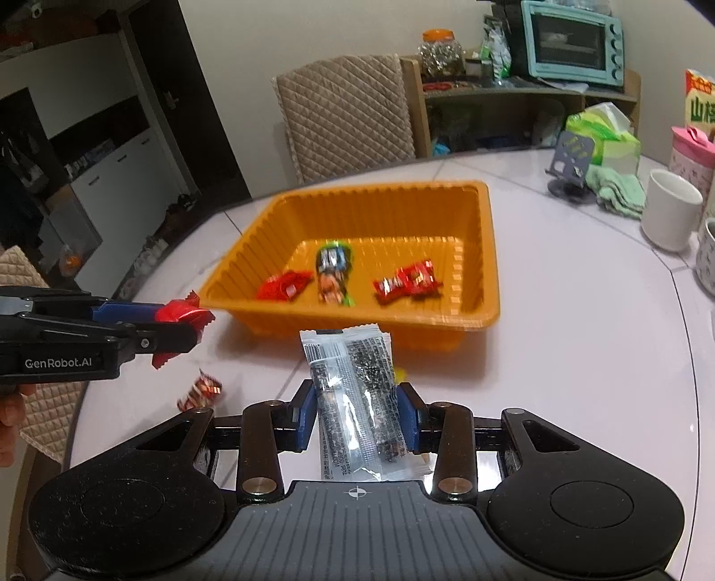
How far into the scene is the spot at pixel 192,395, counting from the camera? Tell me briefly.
0.290 meters or so.
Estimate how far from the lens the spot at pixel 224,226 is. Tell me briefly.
About 0.567 meters.
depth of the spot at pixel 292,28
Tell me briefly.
It's about 0.923 meters away.
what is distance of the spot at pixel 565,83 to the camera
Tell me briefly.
Roughly 0.790 meters from the viewpoint.
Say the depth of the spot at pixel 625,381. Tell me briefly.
About 0.216 meters.
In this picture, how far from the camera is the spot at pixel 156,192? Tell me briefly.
It's 2.395 meters away.
